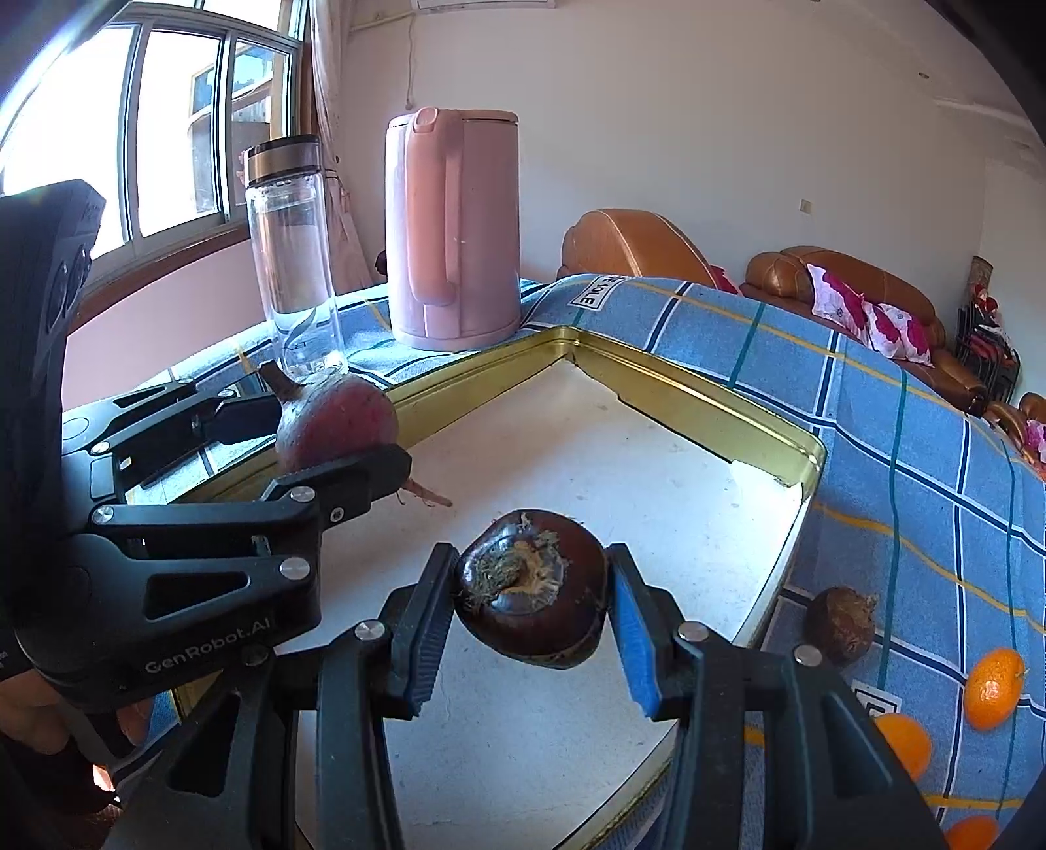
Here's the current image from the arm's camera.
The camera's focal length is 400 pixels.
If you cut the photo vertically between the pink kettle and the brown round fruit at (x=841, y=624), would the brown round fruit at (x=841, y=624) be on the right-hand piece?
Answer: Yes.
Suppose a toy car drives from the brown round fruit at (x=841, y=624) straight to the photo's right side. Does it have to cross the middle of the photo?
Answer: No.
Would the dark brown chestnut-like fruit at (x=531, y=579) need a longer hook than the pink kettle to pull it in to the camera?
Answer: No.
Reading the photo as a north-up map, which of the brown round fruit at (x=841, y=624) or the pink kettle would you reach first when walking in from its southern edge?
Answer: The brown round fruit.
At a constant speed, which of the brown round fruit at (x=841, y=624) or the pink kettle would the camera reach later if heading straight for it?
Answer: The pink kettle.
